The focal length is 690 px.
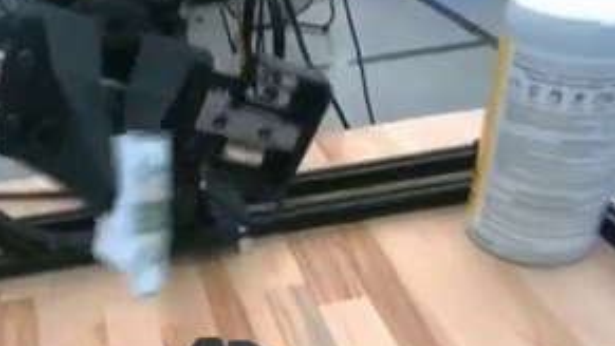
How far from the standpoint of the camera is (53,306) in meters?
0.557

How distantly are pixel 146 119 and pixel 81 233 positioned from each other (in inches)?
17.41

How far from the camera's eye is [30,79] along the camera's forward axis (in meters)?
0.232

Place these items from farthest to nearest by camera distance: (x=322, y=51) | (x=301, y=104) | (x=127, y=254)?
1. (x=322, y=51)
2. (x=301, y=104)
3. (x=127, y=254)

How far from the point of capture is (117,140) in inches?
8.15

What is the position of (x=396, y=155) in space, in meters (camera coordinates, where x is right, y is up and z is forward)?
(0.090, 0.017, 0.775)

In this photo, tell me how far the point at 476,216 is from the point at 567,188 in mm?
83

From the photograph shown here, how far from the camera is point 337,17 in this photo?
368.4 cm

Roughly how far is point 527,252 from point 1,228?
452 millimetres

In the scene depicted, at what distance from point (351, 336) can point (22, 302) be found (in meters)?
0.281

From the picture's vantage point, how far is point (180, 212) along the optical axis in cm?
62.6

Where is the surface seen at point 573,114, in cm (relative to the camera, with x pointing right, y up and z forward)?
(18.8, 4.0, 55.5)

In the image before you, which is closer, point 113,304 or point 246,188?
point 246,188

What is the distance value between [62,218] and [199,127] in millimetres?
409

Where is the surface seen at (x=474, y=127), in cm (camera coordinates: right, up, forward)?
(17.8, 4.7, 82.2)

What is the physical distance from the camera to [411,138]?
80.9 centimetres

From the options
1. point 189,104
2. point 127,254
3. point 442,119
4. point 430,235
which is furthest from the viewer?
point 442,119

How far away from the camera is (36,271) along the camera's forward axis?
59.3 cm

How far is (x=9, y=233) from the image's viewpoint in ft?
1.875

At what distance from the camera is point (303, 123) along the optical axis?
29.5 cm

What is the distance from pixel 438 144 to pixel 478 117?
3.29 inches

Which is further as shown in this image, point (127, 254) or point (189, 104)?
point (189, 104)
